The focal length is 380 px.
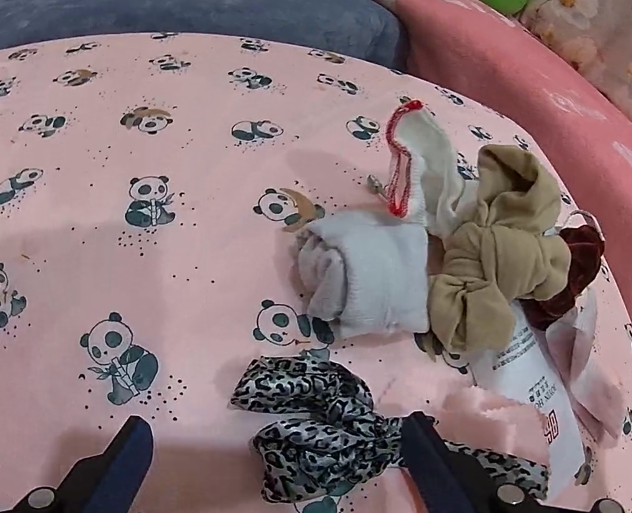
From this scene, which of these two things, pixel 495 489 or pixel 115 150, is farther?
pixel 115 150

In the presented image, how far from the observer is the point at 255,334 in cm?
15.2

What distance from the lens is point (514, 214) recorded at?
0.154 metres

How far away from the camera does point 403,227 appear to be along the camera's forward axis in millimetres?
154

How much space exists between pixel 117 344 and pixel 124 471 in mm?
65

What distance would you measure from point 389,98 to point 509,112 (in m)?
0.286

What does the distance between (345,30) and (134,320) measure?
58.4cm

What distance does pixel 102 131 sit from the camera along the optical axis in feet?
0.660

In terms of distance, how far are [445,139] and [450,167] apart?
14 millimetres

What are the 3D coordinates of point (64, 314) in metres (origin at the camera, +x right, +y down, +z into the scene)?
(-0.103, 0.021, 0.132)

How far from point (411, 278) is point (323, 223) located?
4.2 centimetres

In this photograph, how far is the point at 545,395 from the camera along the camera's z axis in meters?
0.160

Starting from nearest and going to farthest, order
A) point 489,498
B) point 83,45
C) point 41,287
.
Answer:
1. point 489,498
2. point 41,287
3. point 83,45

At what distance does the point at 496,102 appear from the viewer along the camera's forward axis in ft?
1.625

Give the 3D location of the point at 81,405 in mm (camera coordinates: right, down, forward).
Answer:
(-86, 52, 114)

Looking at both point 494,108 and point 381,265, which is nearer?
point 381,265

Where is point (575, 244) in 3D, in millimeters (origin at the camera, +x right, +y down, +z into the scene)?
(134, -12, 165)

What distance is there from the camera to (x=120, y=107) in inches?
8.64

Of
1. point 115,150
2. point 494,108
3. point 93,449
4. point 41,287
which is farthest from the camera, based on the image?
point 494,108

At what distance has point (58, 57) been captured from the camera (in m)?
0.255

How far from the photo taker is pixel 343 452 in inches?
4.56

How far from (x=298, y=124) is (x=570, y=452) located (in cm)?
26.0

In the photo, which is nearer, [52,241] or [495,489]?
[495,489]
